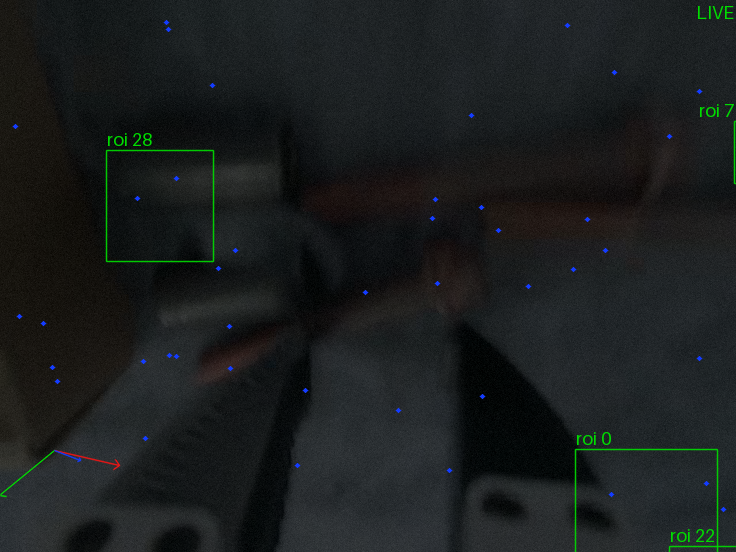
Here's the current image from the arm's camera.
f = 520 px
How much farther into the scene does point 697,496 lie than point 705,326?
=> 24mm
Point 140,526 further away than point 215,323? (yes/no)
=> No
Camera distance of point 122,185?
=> 122mm
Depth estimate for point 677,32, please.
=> 108mm
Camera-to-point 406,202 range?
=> 125mm
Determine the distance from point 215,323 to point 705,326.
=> 125mm
